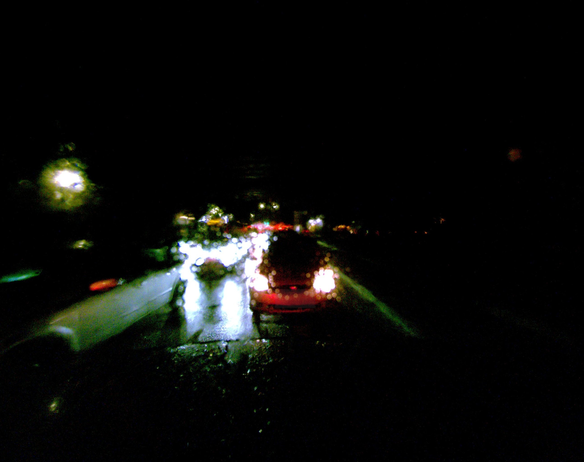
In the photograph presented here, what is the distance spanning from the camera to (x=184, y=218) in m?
23.3

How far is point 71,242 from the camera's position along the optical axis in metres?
11.1

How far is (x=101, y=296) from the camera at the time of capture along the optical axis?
7.90 ft

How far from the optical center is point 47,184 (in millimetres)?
10022

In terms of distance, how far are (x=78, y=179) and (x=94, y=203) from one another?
253 centimetres

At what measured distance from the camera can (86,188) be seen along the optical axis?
39.3ft

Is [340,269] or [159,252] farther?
[340,269]

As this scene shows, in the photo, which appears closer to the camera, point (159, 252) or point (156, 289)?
point (156, 289)

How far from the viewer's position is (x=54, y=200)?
33.7 feet

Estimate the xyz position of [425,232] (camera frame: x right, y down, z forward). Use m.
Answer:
(28.76, -0.21, 44.61)

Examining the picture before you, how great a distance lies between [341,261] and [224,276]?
17.5ft

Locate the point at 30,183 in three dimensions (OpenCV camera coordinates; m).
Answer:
(-12.00, -2.29, 9.35)

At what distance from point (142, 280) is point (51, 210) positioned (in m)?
11.8

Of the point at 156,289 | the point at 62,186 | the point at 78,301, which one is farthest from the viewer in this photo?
the point at 62,186

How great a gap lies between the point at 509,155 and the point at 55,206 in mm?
16794

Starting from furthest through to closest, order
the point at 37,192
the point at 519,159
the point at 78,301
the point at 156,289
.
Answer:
the point at 37,192 > the point at 156,289 > the point at 519,159 > the point at 78,301

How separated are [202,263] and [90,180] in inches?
460

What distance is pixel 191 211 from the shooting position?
24.9m

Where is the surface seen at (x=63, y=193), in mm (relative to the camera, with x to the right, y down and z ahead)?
(-12003, -2060, 10712)

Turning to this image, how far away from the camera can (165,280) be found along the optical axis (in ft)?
12.6

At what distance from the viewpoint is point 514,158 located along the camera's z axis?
2.81m

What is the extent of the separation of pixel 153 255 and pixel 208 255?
4.26m
